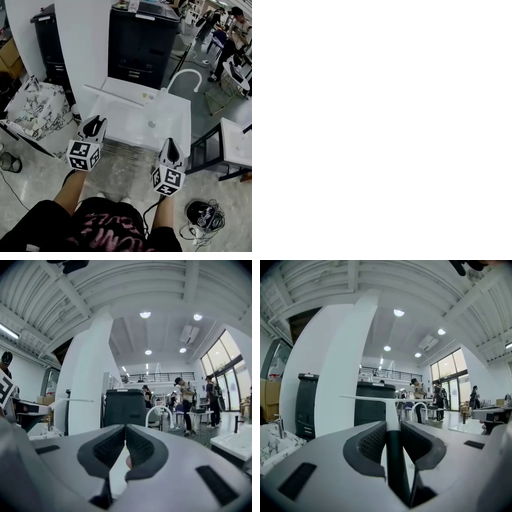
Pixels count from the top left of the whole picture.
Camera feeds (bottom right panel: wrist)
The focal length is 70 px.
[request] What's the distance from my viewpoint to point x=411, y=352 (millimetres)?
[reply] 5753
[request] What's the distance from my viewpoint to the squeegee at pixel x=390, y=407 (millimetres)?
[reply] 138
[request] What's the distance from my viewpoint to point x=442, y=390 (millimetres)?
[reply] 2414
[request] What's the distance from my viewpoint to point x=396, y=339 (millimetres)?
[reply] 4792
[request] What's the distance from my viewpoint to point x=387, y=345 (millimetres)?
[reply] 5371
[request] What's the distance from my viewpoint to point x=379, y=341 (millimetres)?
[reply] 5182
